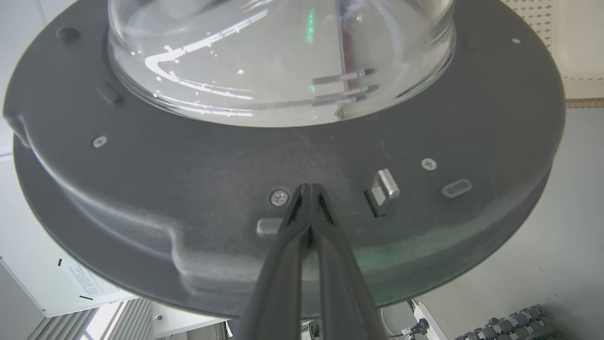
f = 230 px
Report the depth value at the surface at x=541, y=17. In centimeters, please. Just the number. 28.8
